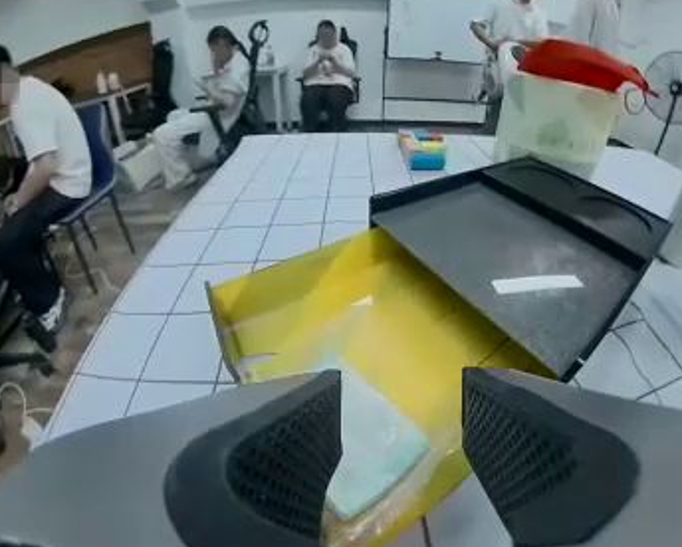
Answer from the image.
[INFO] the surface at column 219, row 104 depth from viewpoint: 173.8cm.
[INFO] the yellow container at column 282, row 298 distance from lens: 26.6cm.
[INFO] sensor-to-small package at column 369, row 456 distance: 16.7cm.
